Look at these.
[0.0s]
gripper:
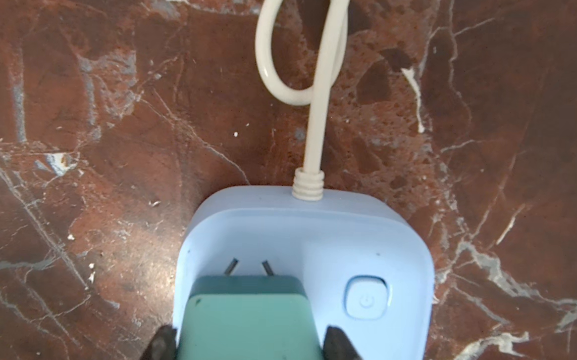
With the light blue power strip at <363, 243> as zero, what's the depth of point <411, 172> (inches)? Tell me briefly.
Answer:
Looks like 1.1 in.
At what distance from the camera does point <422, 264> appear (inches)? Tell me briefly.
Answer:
About 5.3 in.
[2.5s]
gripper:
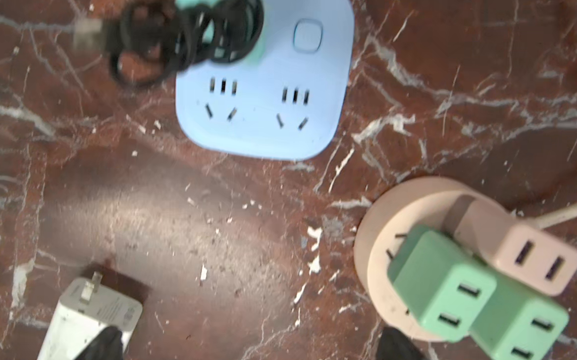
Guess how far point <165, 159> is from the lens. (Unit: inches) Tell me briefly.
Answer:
Approximately 8.8 in.
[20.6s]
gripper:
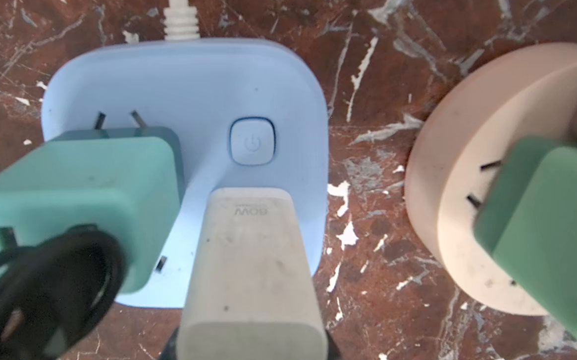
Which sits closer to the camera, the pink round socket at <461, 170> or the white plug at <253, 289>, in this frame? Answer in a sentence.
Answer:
The closer one is the white plug.
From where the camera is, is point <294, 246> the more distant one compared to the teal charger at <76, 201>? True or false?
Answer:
true
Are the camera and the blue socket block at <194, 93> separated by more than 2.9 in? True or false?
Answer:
true
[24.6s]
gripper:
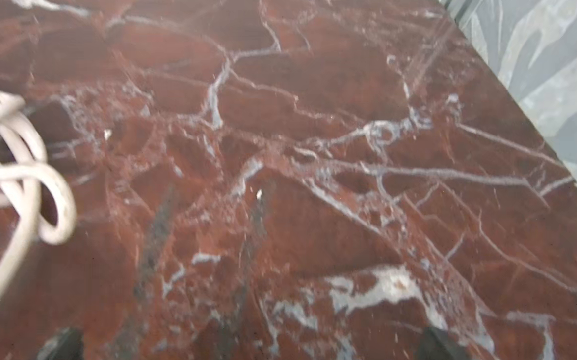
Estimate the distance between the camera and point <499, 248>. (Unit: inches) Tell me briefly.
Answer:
9.0 in from the camera.
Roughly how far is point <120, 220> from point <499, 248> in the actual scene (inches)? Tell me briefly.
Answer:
Roughly 8.9 in in a straight line.
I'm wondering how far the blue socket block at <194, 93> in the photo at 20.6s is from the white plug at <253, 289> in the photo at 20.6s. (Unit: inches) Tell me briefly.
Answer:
Straight line: 2.4 in.
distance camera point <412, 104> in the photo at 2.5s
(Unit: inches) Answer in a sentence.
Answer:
I'd say 9.2 in.
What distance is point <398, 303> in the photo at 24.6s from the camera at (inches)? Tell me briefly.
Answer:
Looks like 7.4 in.
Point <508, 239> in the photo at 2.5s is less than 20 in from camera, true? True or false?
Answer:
true
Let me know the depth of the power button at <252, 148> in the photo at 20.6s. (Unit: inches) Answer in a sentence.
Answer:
It's about 4.4 in away.
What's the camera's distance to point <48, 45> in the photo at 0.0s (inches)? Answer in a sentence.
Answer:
The camera is 4.8 in from point <48, 45> in the photo at 0.0s.
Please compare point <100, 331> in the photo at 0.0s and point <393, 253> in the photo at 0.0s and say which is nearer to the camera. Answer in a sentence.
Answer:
Point <393, 253> in the photo at 0.0s is closer.
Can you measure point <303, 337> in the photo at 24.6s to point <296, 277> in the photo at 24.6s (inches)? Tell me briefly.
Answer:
roughly 1.1 in
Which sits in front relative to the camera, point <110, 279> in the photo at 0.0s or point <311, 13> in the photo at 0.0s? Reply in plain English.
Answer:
Point <311, 13> in the photo at 0.0s, by the look of it.
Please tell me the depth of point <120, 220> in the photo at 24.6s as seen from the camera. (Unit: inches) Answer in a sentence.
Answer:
It's 6.7 in away.
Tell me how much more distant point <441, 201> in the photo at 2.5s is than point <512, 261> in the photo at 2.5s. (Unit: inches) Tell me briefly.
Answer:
1.5 in, approximately.
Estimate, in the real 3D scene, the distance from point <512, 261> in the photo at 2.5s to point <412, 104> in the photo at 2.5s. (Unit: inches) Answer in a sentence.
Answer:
I get 4.0 in.
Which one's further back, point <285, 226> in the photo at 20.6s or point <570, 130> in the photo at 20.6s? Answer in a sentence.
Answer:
Point <570, 130> in the photo at 20.6s is more distant.
